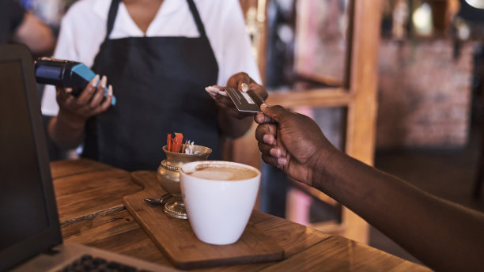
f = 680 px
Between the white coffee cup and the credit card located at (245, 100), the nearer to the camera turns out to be the white coffee cup.
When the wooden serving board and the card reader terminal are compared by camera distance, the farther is the card reader terminal.
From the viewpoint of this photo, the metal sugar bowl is 99.1 centimetres away.
